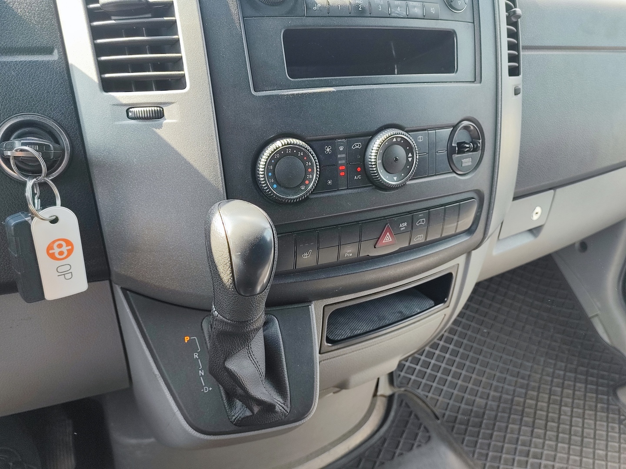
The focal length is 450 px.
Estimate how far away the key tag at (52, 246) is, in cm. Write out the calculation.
Edge pixels: (45, 178), (68, 296)
Real span: about 7.9 cm
Apparent span = sqrt((68 - 45)^2 + (296 - 178)^2) = 120 px
Distance = focal length * real span / apparent span = 450 * 7.9 / 120 = 29.6 cm
